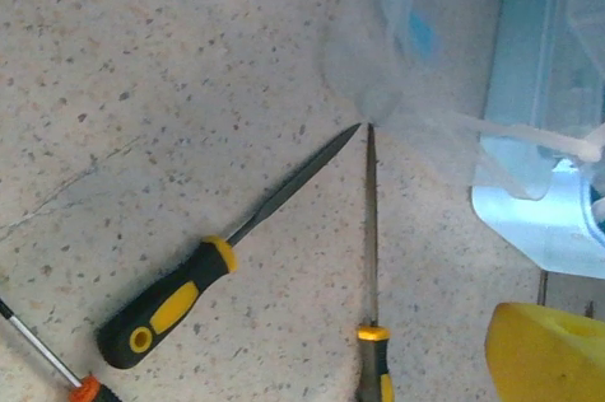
**Question:** Seen in this image, does the gripper lie right or left of the thin screwdriver at (375, 391)?
**Answer:** Left.

**Question:** Is the end effector's horizontal position to the right of the yellow-handled screwdriver at (170, 307)?
**Answer:** Yes.

**Question:** Relative to the thin screwdriver at (375, 391), is the yellow-handled screwdriver at (170, 307) up or down in the image?
**Answer:** Up.

